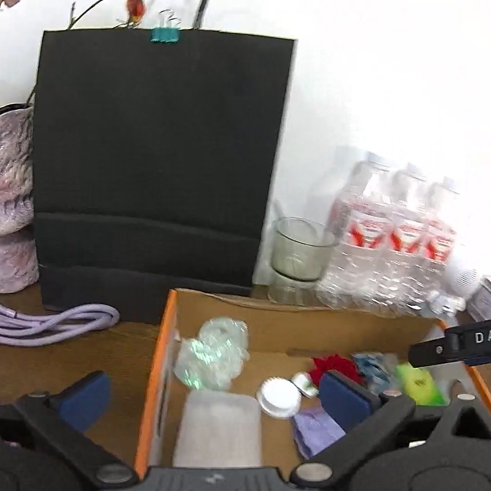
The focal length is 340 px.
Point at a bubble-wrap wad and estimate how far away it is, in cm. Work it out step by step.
Location: (213, 357)
Edge pixels: (204, 388), (222, 317)
Span in pixels = sqrt((222 - 204)^2 + (388 - 317)^2) = 73 px
Physical span ≈ 6.6 cm
Distance from the camera = focal length * physical span / span in pixels = 340 * 6.6 / 73 = 30.7 cm
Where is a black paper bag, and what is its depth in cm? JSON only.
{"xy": [158, 168], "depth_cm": 31.1}
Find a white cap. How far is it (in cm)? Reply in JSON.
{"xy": [280, 398], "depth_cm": 30.9}
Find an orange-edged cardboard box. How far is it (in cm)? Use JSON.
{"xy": [157, 373], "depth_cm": 24.8}
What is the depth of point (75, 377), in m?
0.318
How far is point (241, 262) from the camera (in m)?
0.362
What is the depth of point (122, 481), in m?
0.057
